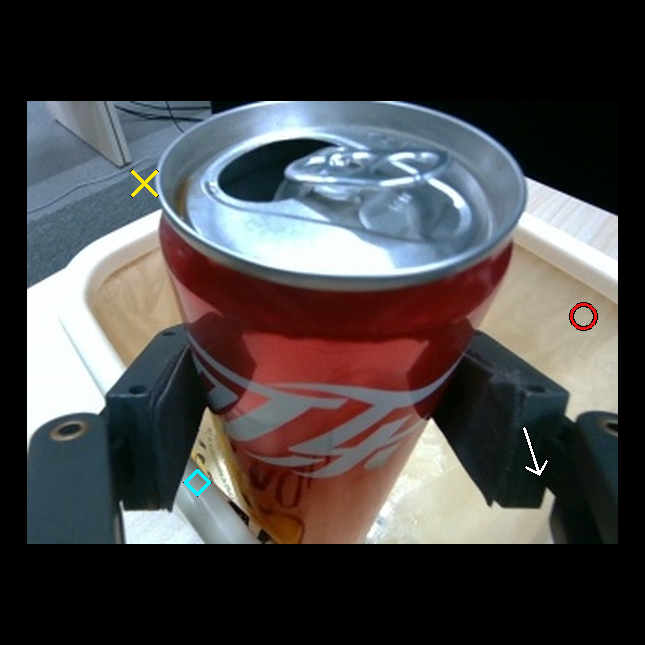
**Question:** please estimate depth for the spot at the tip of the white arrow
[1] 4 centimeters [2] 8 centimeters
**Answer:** [2] 8 centimeters

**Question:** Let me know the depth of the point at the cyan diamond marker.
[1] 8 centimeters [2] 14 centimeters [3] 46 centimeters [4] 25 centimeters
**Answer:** [1] 8 centimeters

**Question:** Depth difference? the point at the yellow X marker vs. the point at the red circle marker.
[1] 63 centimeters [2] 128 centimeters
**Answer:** [2] 128 centimeters

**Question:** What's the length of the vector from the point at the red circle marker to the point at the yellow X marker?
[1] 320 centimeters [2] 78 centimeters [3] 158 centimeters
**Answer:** [3] 158 centimeters

